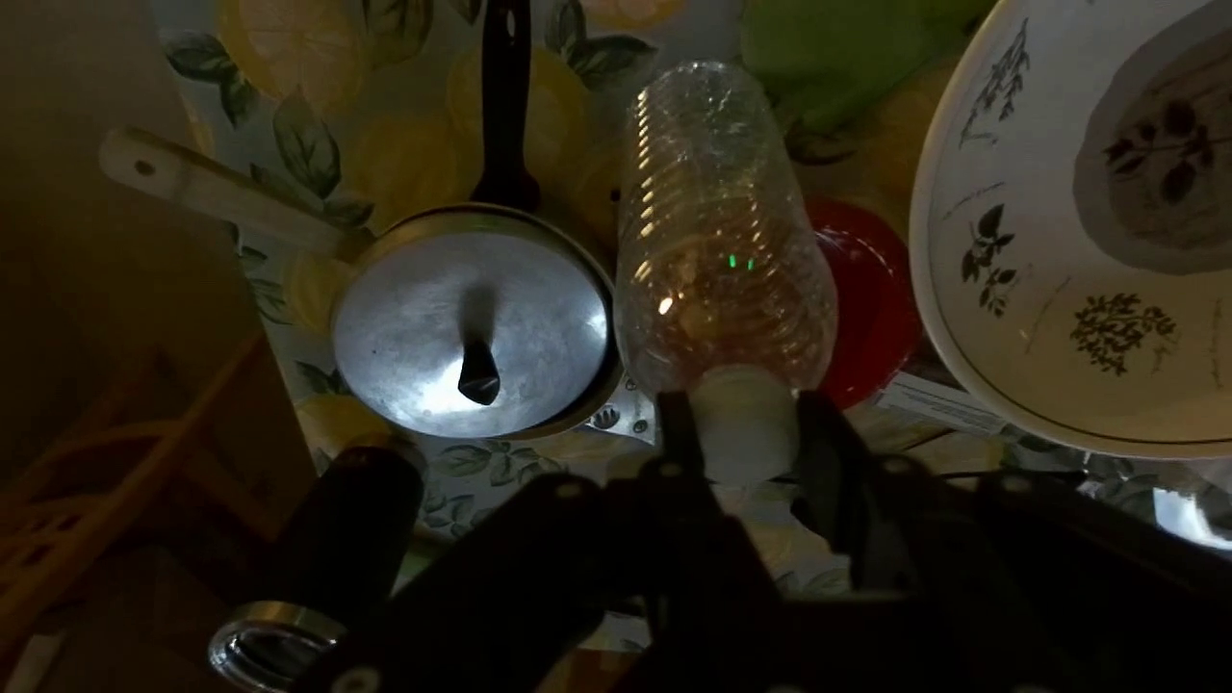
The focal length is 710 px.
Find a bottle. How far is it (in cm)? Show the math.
Position in the image: (721, 220)
Endpoints: (617, 272), (830, 272)
Size in the image = 830 - 617 = 213 px
Actual size ≈ 6.0 cm
Distance from the camera = focal length * actual size / size in the image = 710 * 6.0 / 213 = 20.0 cm
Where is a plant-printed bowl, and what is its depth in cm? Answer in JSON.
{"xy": [1039, 226], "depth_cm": 38.1}
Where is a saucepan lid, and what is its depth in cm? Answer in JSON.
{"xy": [538, 337], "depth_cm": 38.9}
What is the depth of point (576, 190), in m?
0.402
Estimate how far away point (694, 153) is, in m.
0.218
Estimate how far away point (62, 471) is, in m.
1.171
